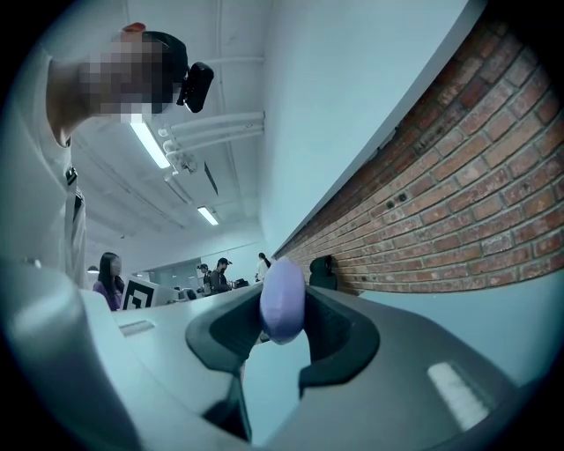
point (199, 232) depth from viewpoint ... 4.33 meters.
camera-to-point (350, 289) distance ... 0.92 meters.
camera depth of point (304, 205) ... 1.05 meters.
